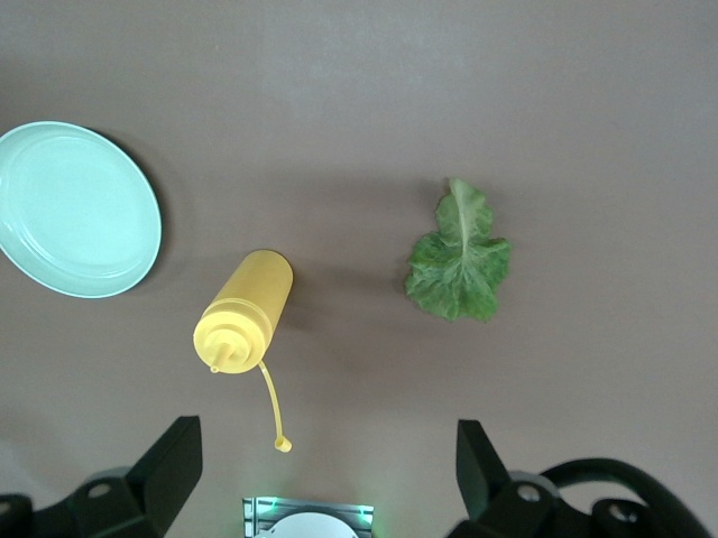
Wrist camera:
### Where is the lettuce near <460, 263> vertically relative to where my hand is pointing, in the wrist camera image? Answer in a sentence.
The up/down move of the end effector in its own frame that lines it up with the lettuce near <460, 263> is 1.2 inches up.

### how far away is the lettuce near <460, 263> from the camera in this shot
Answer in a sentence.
By my estimate, the lettuce near <460, 263> is 19.2 inches from the camera.

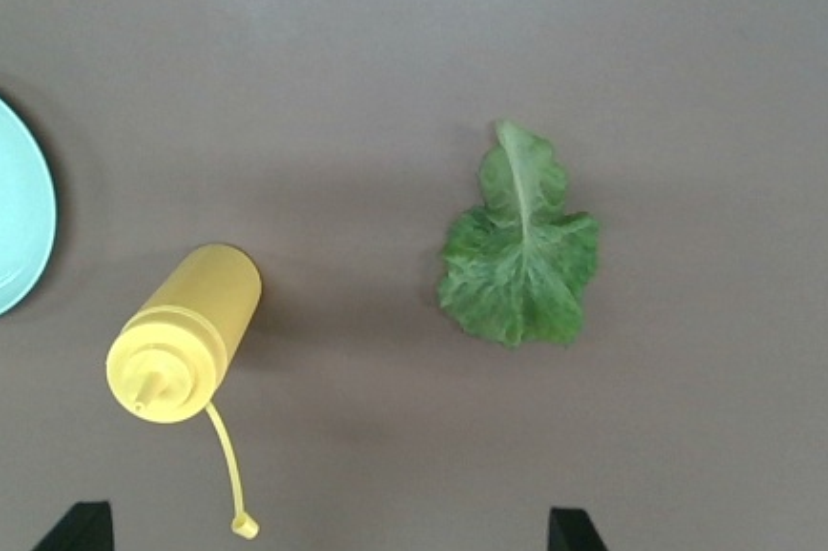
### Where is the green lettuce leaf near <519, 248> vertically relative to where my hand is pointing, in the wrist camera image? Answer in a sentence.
The up/down move of the end effector in its own frame that lines it up with the green lettuce leaf near <519, 248> is 0.8 inches up.

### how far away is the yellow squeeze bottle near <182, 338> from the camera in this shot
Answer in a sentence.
By my estimate, the yellow squeeze bottle near <182, 338> is 15.8 inches from the camera.

